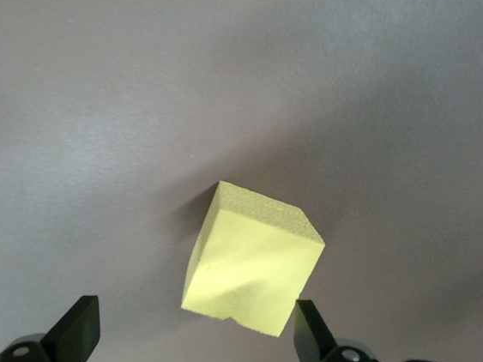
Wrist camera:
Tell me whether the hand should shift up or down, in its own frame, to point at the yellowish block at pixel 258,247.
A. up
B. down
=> A.
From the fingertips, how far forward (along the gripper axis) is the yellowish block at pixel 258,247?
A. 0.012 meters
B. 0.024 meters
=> A.
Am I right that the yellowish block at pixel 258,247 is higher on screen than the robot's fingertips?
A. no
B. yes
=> B.
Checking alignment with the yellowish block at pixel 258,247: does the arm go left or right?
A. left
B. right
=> B.
